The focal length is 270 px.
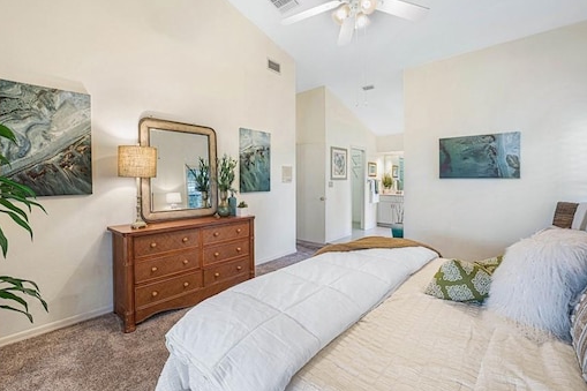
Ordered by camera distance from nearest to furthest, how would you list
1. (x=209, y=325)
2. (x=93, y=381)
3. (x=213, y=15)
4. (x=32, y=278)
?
(x=209, y=325) < (x=93, y=381) < (x=32, y=278) < (x=213, y=15)

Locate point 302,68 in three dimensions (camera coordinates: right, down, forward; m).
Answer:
(0.12, -2.13, 4.51)

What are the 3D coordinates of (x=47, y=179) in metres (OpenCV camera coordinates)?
(-1.98, -0.13, 2.00)

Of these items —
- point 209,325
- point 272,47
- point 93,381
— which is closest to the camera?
point 209,325

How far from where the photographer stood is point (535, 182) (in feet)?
11.6

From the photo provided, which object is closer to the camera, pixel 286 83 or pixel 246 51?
pixel 246 51

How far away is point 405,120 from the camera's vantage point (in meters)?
4.35

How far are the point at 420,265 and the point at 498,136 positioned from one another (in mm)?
2693

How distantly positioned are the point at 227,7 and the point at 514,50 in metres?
3.54

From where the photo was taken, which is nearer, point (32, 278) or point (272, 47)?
point (32, 278)

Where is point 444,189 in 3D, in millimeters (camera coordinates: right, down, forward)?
(2077, -102, 4105)

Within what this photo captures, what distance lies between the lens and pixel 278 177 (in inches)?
164

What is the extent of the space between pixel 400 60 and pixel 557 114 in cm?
189

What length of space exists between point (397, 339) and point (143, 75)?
293cm

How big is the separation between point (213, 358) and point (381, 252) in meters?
1.38

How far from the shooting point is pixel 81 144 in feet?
7.08

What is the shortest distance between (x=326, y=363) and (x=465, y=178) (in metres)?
3.73

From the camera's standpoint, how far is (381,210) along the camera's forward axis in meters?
7.44

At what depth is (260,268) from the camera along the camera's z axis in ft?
12.4

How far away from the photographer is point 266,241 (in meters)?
4.01

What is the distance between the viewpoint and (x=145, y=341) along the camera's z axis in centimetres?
205

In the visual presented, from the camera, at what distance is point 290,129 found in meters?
4.33
